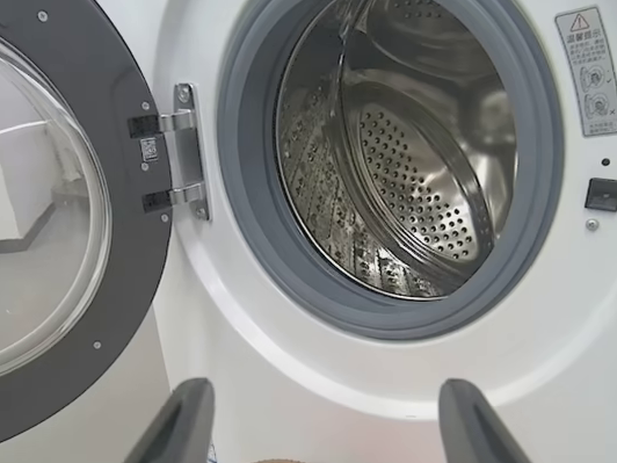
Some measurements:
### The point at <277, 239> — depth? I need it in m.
0.646 m

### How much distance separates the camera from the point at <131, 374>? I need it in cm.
112.1 cm

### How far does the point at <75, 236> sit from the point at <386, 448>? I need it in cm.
38.1 cm

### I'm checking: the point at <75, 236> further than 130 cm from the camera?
nope

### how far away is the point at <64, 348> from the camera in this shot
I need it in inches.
22.3 in

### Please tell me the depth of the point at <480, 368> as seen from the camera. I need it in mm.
513 mm

